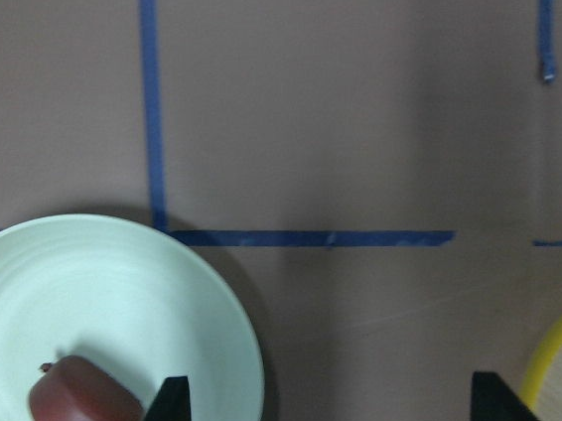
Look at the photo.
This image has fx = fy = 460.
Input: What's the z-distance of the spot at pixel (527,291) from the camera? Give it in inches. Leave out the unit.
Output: 11.7
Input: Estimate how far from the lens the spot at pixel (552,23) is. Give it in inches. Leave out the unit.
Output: 11.3
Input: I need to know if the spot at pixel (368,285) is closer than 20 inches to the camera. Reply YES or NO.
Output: YES
